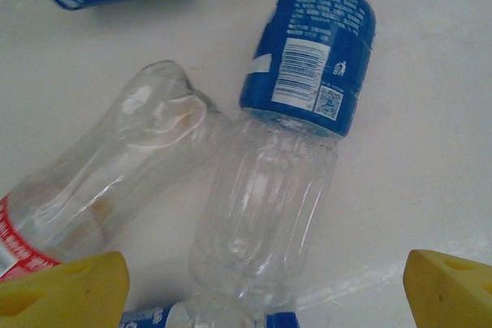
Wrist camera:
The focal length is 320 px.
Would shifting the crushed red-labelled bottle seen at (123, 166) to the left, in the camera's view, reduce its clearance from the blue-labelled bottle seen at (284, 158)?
no

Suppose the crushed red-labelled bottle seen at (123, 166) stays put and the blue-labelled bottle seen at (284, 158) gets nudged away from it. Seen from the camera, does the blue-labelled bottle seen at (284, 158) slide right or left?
right

